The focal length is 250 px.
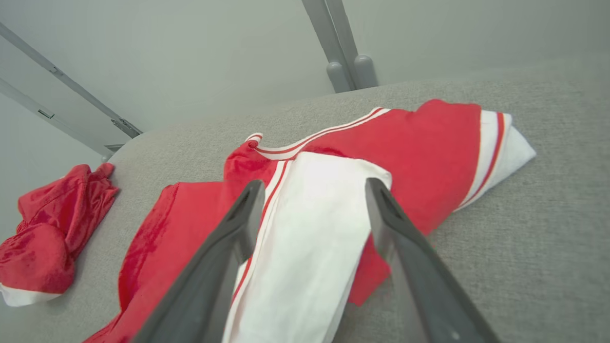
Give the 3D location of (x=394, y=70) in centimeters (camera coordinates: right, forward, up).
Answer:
(19.8, 55.3, 22.4)

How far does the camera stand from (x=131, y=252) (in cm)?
24.9

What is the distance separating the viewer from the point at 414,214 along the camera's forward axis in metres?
0.145

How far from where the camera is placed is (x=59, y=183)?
13.32 inches

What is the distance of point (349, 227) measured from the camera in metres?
0.149

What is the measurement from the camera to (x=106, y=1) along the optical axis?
601 mm

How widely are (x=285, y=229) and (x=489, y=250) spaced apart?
121 mm

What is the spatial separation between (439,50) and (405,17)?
9.6 cm

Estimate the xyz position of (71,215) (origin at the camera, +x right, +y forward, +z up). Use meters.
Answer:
(-0.320, 0.340, -0.061)

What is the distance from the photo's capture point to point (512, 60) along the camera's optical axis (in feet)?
1.492

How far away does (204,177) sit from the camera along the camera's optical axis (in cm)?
31.0

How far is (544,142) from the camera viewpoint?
17.0 cm

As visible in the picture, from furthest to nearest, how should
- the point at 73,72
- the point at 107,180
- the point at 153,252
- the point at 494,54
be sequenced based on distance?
1. the point at 73,72
2. the point at 494,54
3. the point at 107,180
4. the point at 153,252

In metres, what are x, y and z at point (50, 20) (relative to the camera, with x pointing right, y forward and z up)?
(-0.750, 0.696, 0.446)

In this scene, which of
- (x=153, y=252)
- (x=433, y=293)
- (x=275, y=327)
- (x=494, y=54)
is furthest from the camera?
(x=494, y=54)

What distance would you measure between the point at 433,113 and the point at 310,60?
47.9 centimetres

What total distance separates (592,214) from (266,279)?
0.189 meters

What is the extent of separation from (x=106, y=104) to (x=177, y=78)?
1.644 feet

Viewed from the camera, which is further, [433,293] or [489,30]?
[489,30]

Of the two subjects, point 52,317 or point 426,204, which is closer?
point 426,204

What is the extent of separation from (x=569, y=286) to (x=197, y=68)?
81.4 centimetres

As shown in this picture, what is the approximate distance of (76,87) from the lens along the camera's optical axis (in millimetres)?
969

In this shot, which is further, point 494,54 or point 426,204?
point 494,54
